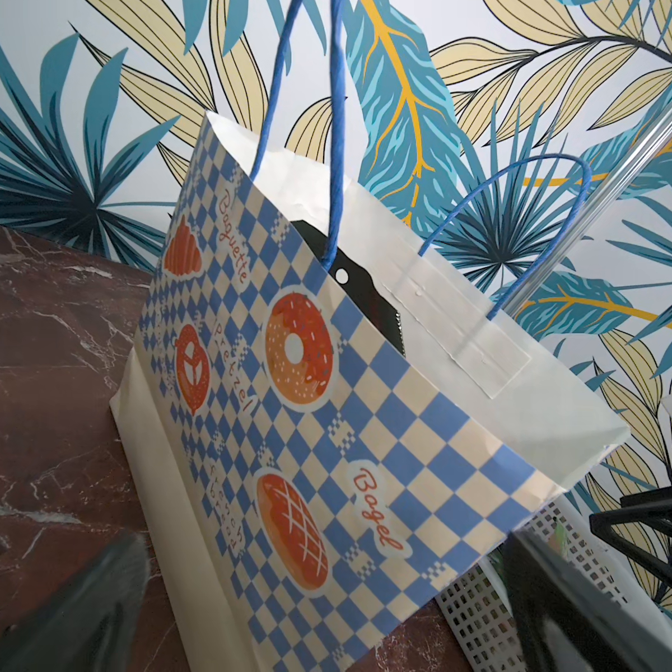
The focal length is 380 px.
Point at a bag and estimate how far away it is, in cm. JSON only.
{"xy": [367, 456], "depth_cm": 13.9}
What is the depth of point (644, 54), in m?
0.678
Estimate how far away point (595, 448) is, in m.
0.211
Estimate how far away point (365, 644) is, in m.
0.156
